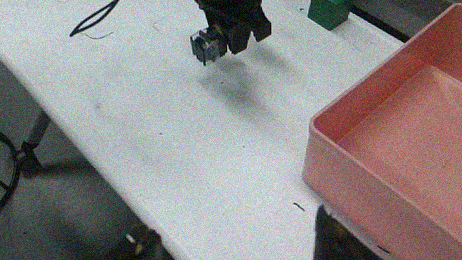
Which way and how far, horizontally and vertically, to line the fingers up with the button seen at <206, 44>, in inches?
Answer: left 1.2 inches; up 0.4 inches
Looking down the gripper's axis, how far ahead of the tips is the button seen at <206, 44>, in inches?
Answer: 16.0 inches
